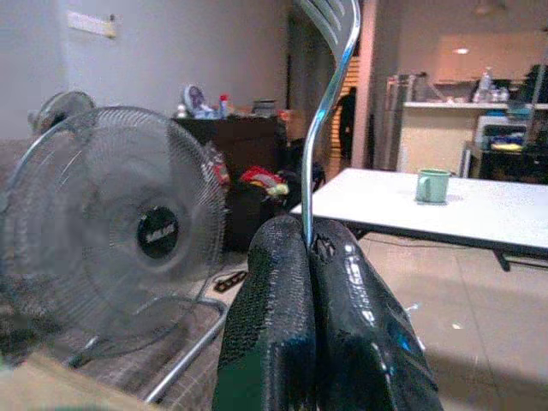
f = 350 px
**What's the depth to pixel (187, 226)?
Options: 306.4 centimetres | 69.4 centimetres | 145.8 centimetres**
69.4 centimetres

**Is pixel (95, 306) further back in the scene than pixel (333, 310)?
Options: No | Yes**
Yes

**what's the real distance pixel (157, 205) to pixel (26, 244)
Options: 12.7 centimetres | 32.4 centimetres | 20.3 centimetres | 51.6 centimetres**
20.3 centimetres

